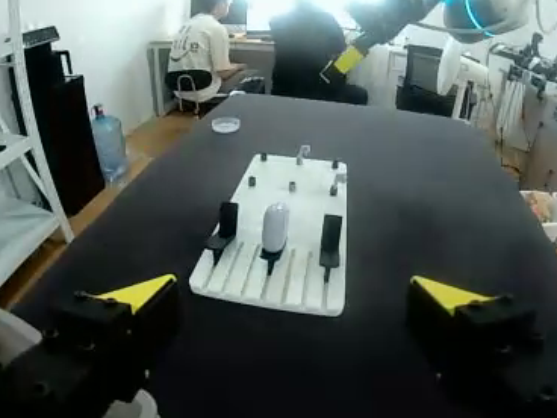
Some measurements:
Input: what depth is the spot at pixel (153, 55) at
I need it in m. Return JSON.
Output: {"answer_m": 2.37}
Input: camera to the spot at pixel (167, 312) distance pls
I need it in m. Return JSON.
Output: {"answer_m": 0.10}
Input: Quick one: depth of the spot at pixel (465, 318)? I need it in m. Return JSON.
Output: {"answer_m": 0.07}
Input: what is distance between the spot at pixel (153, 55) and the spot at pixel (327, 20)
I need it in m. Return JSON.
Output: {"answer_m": 1.59}
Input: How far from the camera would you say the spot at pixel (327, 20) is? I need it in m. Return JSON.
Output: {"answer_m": 1.63}
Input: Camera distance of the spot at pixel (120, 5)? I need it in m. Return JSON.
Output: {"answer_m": 1.82}
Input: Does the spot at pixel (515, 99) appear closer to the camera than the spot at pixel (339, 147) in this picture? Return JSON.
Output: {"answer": false}
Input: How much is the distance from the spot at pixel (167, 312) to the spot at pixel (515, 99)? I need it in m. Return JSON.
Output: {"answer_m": 2.64}
